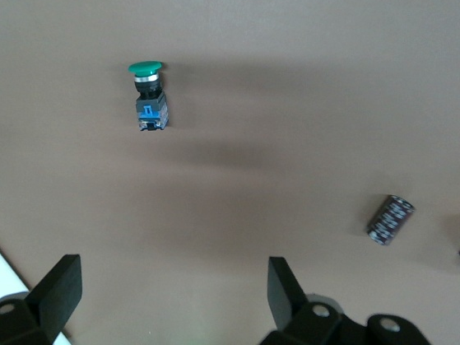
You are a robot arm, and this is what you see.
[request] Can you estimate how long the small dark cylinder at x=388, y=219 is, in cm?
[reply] It measures roughly 6.6 centimeters.
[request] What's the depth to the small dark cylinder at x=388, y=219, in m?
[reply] That's 0.406 meters.
